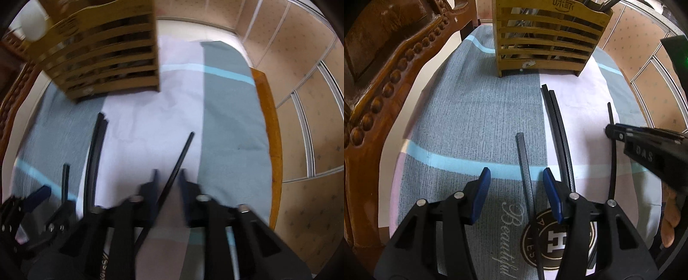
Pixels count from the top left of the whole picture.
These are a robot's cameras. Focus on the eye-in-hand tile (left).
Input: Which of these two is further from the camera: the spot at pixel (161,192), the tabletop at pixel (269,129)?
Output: The tabletop at pixel (269,129).
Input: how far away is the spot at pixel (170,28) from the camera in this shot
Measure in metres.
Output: 0.972m.
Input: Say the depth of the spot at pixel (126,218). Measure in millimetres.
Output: 57mm.
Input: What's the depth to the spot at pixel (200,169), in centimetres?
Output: 12.6cm.
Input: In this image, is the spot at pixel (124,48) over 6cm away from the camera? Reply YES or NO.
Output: YES.
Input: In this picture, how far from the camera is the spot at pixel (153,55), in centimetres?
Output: 10.9cm.
